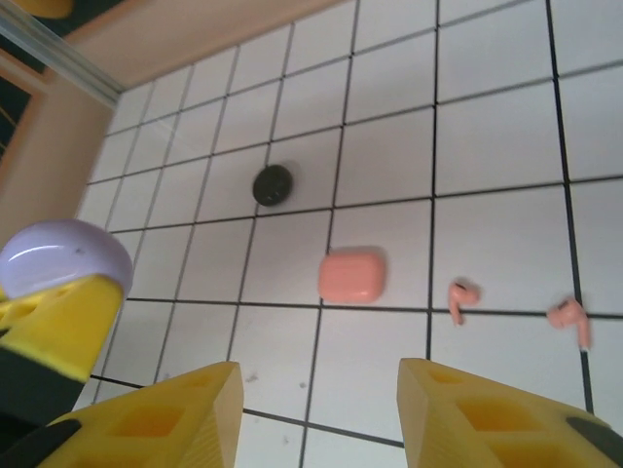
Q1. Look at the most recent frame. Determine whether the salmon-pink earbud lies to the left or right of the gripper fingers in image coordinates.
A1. right

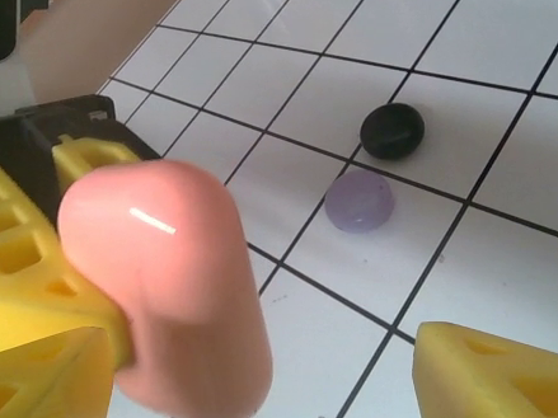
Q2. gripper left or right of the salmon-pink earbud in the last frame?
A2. right

